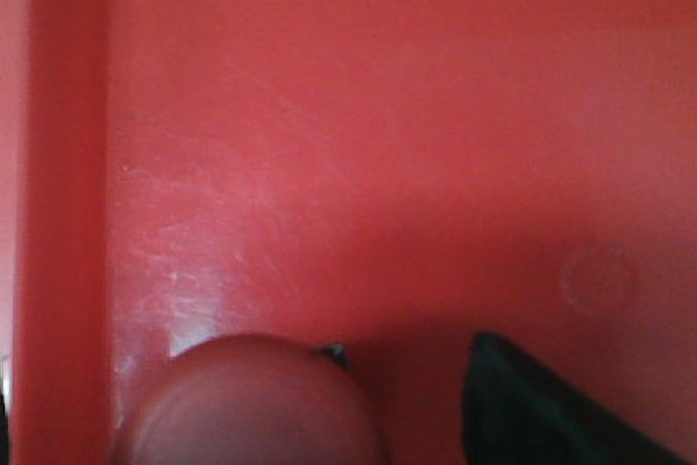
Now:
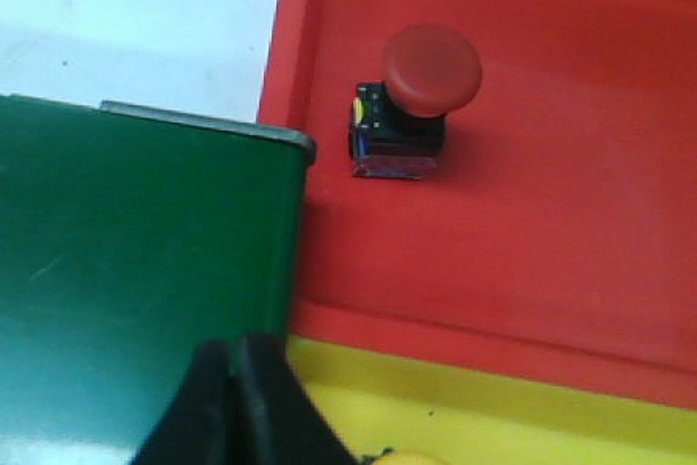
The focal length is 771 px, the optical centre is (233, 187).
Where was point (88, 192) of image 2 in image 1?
out of view
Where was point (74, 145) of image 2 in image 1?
out of view
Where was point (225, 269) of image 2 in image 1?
out of view
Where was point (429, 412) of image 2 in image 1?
out of view
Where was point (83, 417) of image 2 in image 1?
out of view
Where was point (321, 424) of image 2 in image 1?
on the gripper
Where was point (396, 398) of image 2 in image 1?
out of view
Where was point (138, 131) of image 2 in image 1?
out of view
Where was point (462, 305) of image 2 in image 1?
out of view
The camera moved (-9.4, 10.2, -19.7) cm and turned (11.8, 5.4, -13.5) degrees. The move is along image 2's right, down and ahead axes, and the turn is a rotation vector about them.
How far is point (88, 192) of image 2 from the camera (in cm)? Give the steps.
Match in image 1: out of view, so can't triangulate
Depth ~ 26.6 cm
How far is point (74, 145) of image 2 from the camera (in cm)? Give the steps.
Match in image 1: out of view, so can't triangulate
Depth ~ 27.2 cm
